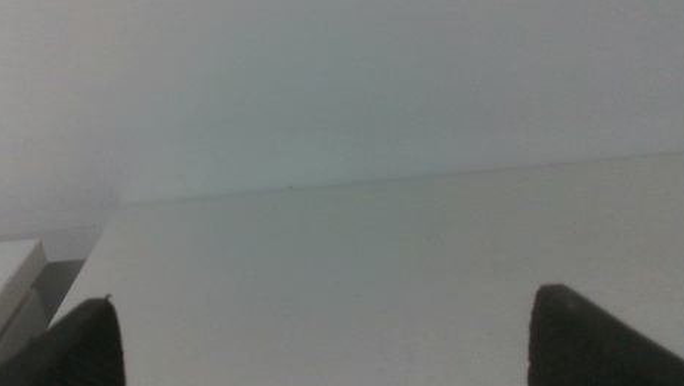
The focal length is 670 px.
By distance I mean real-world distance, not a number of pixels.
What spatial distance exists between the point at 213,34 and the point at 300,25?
8.0cm

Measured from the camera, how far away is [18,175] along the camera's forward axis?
2.144ft

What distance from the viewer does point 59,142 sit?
64.1 cm

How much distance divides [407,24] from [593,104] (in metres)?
0.197

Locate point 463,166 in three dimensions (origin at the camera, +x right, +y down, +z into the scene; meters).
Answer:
(0.120, -0.027, 0.675)

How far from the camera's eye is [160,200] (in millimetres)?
673

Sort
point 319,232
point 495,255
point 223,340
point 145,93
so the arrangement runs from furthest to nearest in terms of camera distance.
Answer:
point 145,93
point 319,232
point 495,255
point 223,340

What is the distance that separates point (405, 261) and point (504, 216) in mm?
108

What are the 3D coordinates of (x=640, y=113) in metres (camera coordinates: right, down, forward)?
(0.285, -0.077, 0.660)

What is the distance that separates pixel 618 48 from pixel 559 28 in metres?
0.059

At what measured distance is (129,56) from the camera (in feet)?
1.994

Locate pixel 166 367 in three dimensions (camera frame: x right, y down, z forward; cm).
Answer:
(-11.4, 11.3, 43.5)

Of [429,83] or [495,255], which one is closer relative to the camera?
[495,255]

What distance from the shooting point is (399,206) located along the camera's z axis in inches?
24.32

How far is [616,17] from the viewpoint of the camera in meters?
0.618

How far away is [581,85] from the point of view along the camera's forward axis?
644 mm

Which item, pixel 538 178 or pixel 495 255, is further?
pixel 538 178

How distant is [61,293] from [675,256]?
20.06 inches

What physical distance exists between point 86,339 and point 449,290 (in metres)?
0.409

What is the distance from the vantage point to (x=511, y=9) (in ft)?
1.999

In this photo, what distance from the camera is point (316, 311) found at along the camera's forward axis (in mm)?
480

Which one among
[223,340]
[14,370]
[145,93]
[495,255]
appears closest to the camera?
[14,370]

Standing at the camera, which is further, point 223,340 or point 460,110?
point 460,110
